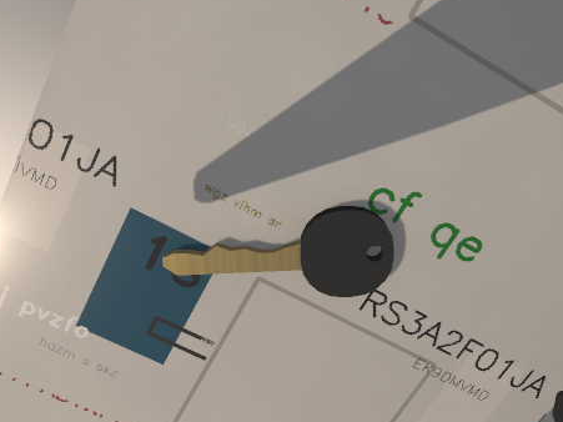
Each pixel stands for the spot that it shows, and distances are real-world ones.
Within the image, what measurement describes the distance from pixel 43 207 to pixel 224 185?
0.043m

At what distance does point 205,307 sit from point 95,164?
0.043 m

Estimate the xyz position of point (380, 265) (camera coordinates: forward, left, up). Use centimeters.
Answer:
(11.3, -2.3, -1.3)

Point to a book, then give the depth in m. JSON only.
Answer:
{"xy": [251, 162], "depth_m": 0.110}

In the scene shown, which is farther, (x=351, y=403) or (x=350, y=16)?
(x=351, y=403)

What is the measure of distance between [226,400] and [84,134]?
0.251ft

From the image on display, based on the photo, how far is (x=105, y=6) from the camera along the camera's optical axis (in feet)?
0.330

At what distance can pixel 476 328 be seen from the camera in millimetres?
121

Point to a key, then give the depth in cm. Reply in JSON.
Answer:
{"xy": [316, 254], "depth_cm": 11.2}

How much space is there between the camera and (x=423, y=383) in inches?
4.99

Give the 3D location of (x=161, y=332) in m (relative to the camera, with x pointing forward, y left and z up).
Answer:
(0.123, 0.030, -0.031)

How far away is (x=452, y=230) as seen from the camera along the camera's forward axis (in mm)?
114

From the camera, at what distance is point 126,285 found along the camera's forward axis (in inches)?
4.70

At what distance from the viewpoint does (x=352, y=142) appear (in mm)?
108

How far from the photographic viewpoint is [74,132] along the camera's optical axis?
108 mm

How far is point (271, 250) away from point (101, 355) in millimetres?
53

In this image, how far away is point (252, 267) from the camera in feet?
0.375

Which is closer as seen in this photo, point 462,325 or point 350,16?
point 350,16
